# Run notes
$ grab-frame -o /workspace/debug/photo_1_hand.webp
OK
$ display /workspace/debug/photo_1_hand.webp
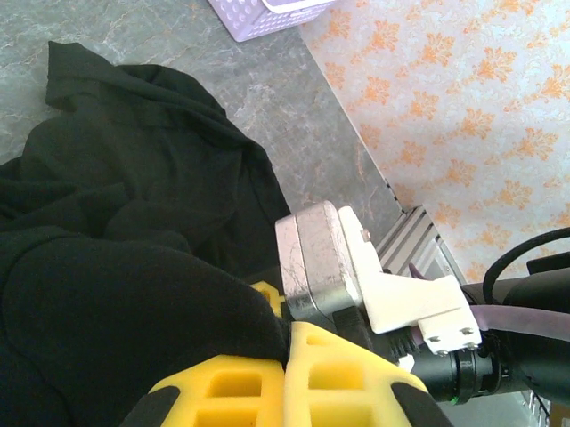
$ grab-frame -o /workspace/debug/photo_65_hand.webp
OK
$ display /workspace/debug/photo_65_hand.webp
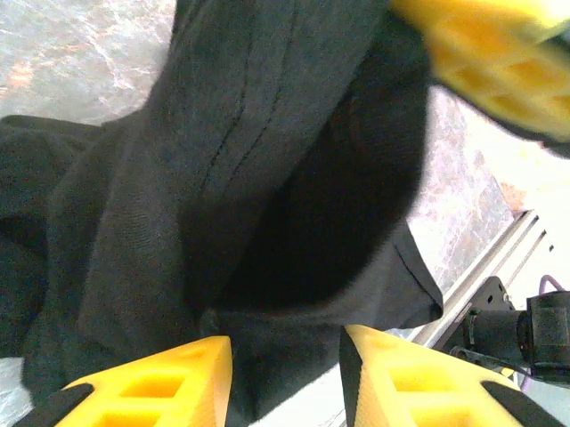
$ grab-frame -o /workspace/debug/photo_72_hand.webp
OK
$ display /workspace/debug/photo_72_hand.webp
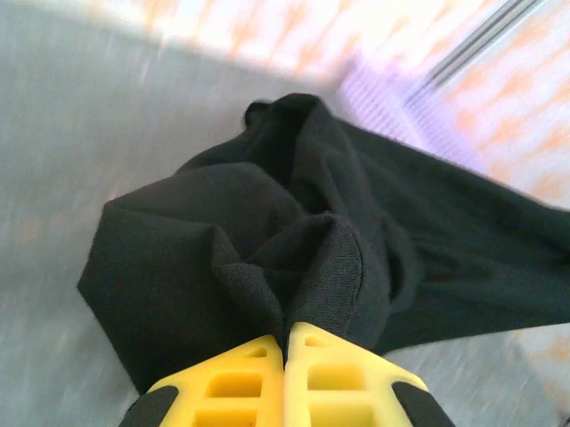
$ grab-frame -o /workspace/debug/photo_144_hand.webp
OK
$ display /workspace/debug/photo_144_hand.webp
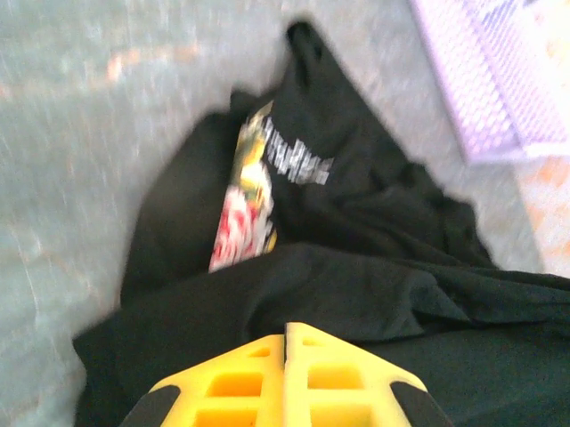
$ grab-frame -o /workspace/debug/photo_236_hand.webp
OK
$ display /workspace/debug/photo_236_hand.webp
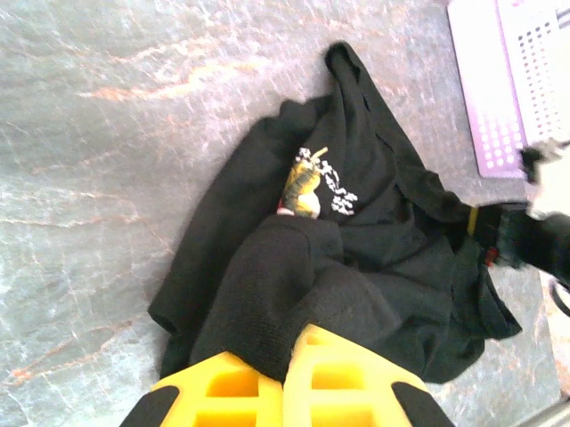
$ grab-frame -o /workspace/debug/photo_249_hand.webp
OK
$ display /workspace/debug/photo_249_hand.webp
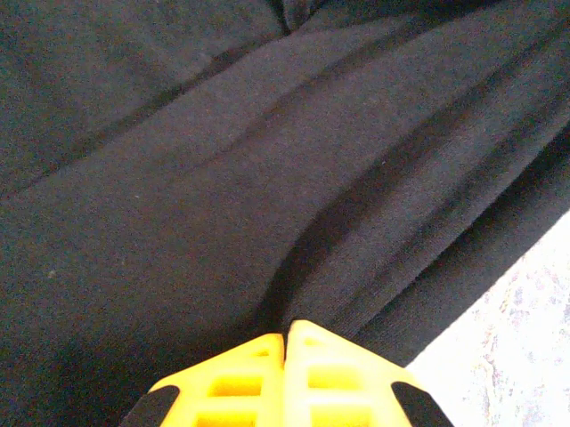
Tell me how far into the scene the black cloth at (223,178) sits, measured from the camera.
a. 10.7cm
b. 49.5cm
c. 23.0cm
a. 10.7cm
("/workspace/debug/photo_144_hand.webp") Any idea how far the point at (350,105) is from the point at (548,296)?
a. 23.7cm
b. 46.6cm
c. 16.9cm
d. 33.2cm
a. 23.7cm
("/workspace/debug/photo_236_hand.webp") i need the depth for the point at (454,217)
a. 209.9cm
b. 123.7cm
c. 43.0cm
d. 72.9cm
c. 43.0cm
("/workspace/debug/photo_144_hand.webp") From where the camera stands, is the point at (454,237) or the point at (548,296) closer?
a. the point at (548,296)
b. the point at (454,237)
a. the point at (548,296)
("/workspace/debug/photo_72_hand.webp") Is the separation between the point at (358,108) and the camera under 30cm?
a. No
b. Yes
a. No
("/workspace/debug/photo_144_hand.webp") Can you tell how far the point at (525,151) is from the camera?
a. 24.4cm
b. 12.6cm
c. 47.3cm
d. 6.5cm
c. 47.3cm
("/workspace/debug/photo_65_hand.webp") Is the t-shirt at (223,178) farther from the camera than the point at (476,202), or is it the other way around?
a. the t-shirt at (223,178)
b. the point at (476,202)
b. the point at (476,202)
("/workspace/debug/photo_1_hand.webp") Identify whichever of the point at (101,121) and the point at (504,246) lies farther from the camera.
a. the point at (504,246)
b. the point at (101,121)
a. the point at (504,246)
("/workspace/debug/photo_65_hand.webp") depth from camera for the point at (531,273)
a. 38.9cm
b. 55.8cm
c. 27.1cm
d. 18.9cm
b. 55.8cm
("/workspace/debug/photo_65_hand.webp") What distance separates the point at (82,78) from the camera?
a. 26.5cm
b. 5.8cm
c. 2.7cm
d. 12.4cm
a. 26.5cm
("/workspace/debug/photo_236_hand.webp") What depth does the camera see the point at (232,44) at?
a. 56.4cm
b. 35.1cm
b. 35.1cm
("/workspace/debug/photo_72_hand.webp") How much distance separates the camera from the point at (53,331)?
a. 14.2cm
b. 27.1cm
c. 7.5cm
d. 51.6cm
b. 27.1cm
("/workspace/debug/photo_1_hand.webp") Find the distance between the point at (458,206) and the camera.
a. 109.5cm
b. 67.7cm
b. 67.7cm
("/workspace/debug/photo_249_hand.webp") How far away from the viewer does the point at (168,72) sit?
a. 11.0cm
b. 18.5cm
a. 11.0cm
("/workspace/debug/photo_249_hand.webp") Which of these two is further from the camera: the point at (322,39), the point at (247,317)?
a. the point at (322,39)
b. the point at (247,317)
a. the point at (322,39)
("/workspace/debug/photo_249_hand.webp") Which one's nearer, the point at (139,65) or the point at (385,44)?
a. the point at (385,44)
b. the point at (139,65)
b. the point at (139,65)
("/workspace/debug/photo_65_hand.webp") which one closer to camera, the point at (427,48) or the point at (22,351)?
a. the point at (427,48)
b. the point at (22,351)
a. the point at (427,48)
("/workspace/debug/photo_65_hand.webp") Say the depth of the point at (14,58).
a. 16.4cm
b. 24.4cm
b. 24.4cm
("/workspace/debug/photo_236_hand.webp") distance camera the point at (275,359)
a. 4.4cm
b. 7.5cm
b. 7.5cm
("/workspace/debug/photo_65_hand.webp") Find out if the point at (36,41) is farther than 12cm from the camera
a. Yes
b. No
a. Yes
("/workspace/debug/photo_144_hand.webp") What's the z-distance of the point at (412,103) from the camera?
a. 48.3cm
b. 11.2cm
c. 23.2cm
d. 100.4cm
a. 48.3cm
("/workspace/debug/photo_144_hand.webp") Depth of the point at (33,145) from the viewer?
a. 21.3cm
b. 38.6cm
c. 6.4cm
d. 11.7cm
a. 21.3cm
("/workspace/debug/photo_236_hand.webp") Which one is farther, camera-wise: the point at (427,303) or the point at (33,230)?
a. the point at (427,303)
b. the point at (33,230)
a. the point at (427,303)
